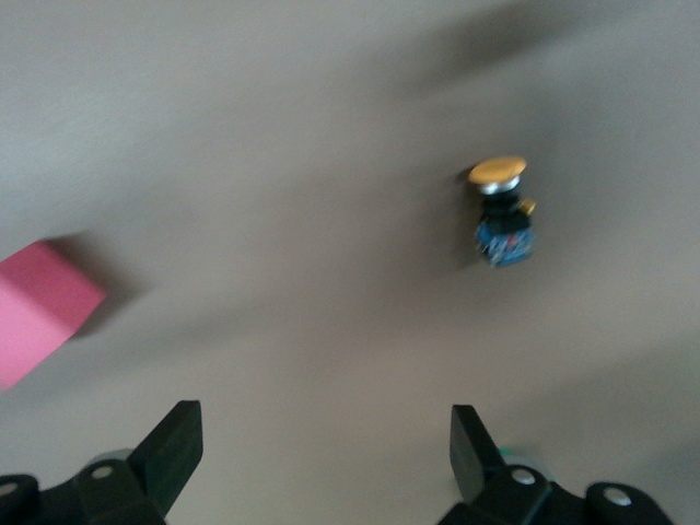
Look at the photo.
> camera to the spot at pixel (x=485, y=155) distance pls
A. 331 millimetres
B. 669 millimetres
A
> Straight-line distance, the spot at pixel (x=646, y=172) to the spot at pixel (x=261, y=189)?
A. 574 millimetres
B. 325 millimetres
B
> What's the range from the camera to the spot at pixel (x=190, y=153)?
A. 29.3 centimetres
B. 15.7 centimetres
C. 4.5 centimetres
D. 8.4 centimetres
A
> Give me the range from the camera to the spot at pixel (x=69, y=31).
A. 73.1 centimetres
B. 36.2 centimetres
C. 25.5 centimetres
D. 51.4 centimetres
C
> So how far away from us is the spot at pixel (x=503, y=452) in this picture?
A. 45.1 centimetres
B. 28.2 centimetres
A
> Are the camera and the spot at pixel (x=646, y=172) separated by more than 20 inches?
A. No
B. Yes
A
